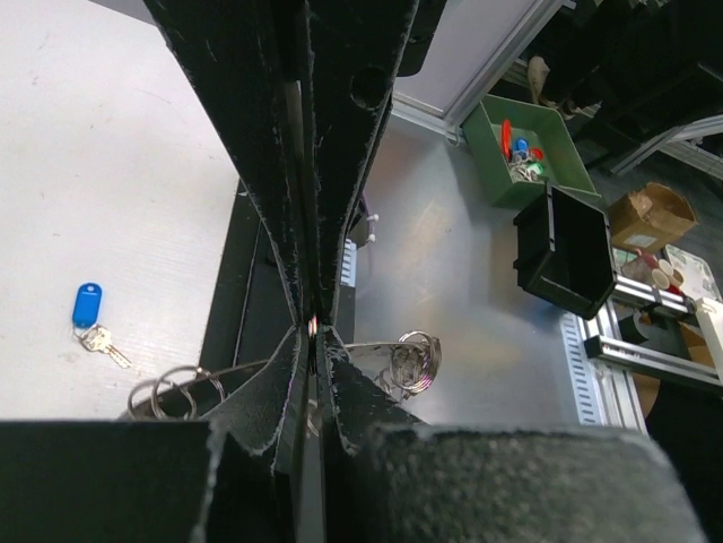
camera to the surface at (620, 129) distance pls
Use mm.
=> approx. 1903 mm
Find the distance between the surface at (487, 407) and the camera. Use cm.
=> approx. 61.9 cm
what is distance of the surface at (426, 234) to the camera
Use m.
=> approx. 0.719 m
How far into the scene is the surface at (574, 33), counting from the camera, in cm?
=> approx. 214.9 cm
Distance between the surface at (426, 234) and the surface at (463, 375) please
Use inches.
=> approx. 8.2 in
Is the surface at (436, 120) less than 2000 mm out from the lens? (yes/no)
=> yes
